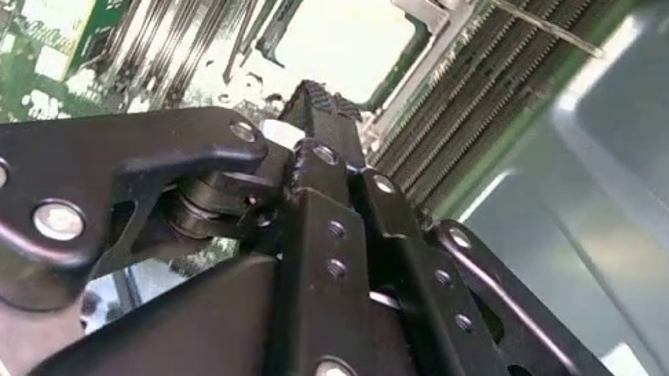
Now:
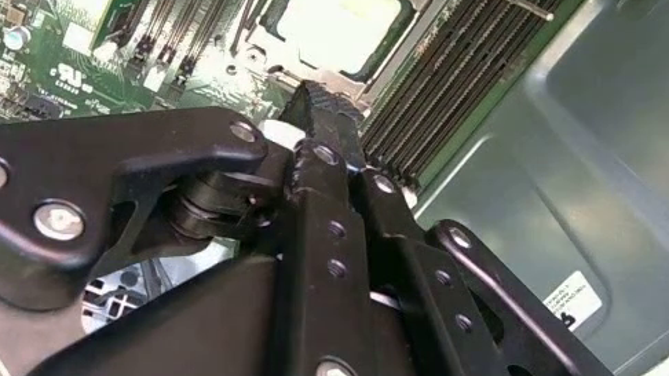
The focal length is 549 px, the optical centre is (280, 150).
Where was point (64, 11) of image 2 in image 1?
[36, 34]
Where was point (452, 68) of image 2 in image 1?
[470, 96]
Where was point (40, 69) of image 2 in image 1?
[11, 97]
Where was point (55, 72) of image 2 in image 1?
[28, 100]
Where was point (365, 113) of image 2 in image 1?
[374, 145]
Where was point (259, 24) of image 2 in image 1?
[255, 48]
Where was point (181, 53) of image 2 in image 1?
[167, 80]
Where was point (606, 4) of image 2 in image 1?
[646, 26]
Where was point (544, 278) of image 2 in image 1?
hidden
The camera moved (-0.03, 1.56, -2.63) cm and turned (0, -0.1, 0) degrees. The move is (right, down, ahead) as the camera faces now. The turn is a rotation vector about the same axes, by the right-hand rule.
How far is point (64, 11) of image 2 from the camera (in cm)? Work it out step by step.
Same point in image 1: (36, 34)
Lens distortion: small
Corrected for the turn = (36, 34) rotated by (0, 0.1, 0) degrees = (37, 34)
Shift in x = 37 − 64 = -27 px
Pixels from centre = 37 − 280 = -243 px
Depth = (focal length × move right − pixels from centre × move ahead) ÷ shift = (549 × (-0.03) − (-243) × (-2.63)) ÷ (-27) = (-16.47 − 639.09) ÷ (-27) = -655.56 ÷ (-27) = 24.3 cm
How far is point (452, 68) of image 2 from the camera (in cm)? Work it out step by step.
Same point in image 1: (470, 96)
Lens distortion: small
Corrected for the turn = (470, 96) rotated by (0, 0.1, 0) degrees = (471, 96)
Shift in y = 96 − 68 = 28 px
Pixels from centre = 96 − 150 = -54 px
Depth = (focal length × move down − pixels from centre × move ahead) ÷ shift = (549 × 1.56 − (-54) × (-2.63)) ÷ 28 = (856.44 − 142.02) ÷ 28 = 714.42 ÷ 28 = 25.5 cm
